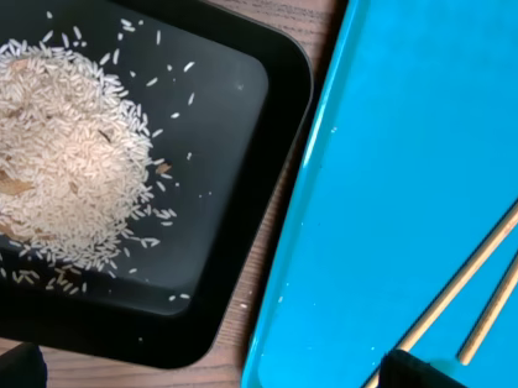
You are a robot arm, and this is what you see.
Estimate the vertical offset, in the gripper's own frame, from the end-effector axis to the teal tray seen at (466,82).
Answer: Move 4.4cm up.
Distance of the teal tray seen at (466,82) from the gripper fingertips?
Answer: I'd put it at 23.0cm.
